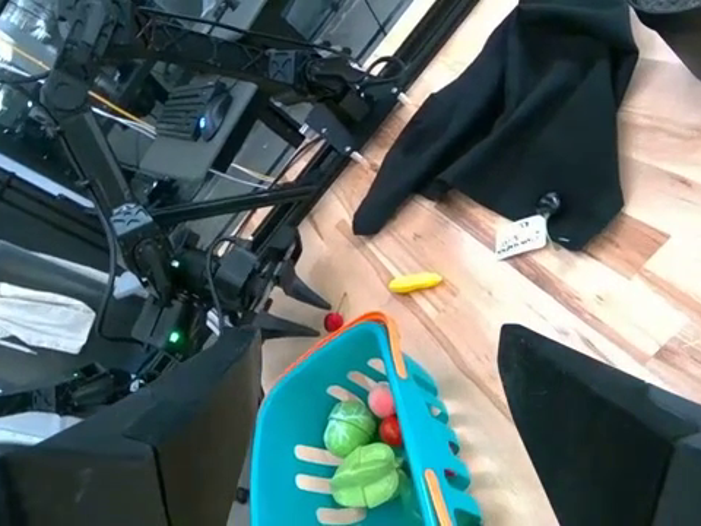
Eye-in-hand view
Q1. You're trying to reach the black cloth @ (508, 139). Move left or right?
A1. Right

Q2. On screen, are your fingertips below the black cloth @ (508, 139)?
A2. Yes

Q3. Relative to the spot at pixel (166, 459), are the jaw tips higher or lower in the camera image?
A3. Higher

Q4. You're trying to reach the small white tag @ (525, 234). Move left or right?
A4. Right

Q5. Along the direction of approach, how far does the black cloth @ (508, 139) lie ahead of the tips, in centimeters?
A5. Around 39cm

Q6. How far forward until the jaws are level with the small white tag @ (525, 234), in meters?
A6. Around 0.32m

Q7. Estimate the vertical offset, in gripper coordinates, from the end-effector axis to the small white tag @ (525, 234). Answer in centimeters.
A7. Down 7cm

